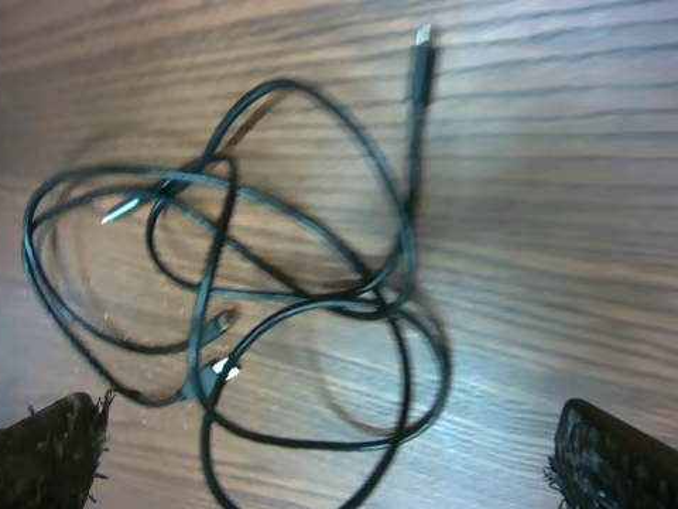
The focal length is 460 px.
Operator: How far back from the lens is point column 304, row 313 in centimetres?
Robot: roughly 24.6 cm
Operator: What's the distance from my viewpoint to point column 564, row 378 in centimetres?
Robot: roughly 20.7 cm
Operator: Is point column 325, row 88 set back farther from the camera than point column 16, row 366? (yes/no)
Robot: no
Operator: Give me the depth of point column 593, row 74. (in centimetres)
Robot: roughly 17.0 cm
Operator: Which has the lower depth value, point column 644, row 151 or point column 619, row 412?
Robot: point column 644, row 151
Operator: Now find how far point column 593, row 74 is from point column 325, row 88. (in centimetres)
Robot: roughly 10.8 cm
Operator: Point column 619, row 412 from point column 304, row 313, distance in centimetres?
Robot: roughly 15.4 cm
